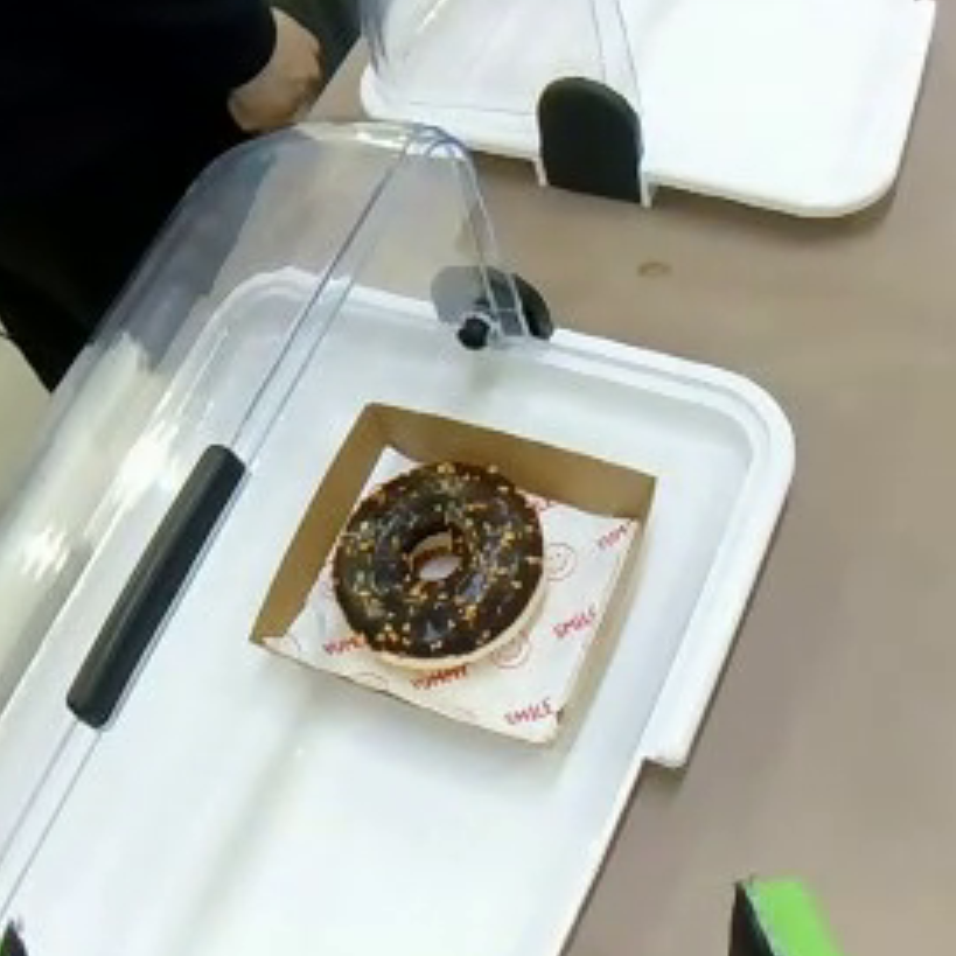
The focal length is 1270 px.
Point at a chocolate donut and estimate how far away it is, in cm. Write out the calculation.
Position in the image: (442, 513)
Endpoints: (351, 622), (526, 505)
Span in the image = √((526 - 351)² + (622 - 505)²) = 211 px
Physical span ≈ 9.0 cm
Depth = focal length · physical span / span in the image = 1270 · 9.0 / 211 = 54.2 cm
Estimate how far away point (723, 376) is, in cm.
54.9
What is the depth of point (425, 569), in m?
0.540
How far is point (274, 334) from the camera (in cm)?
41.9
